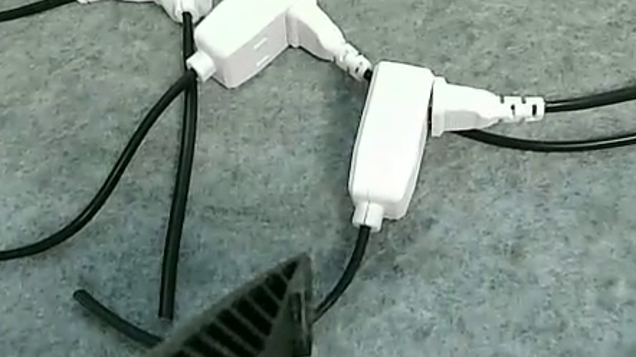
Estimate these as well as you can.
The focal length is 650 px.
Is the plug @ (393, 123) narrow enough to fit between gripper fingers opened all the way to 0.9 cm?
no
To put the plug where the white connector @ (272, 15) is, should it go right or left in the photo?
left
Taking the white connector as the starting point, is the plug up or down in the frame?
down
